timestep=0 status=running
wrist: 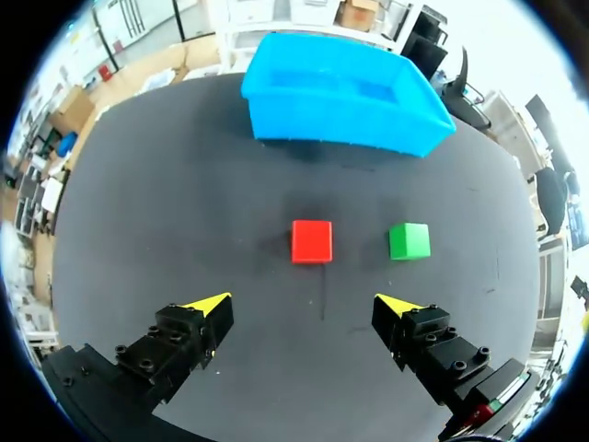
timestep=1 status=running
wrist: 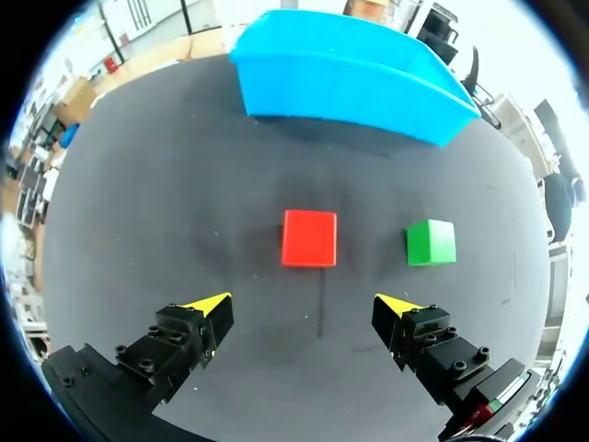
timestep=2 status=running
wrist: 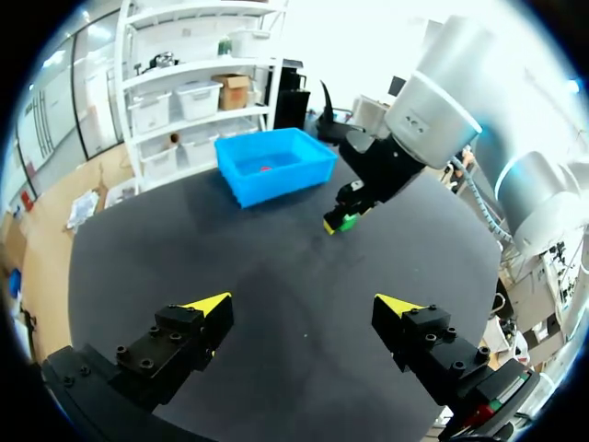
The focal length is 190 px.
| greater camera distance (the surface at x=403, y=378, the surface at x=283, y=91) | The surface at x=283, y=91 |
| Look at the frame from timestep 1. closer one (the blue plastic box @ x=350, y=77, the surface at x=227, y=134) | The blue plastic box @ x=350, y=77 |
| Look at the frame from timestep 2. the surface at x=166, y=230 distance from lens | 28.2cm |
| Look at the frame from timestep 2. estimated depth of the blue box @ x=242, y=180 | 30.3cm |
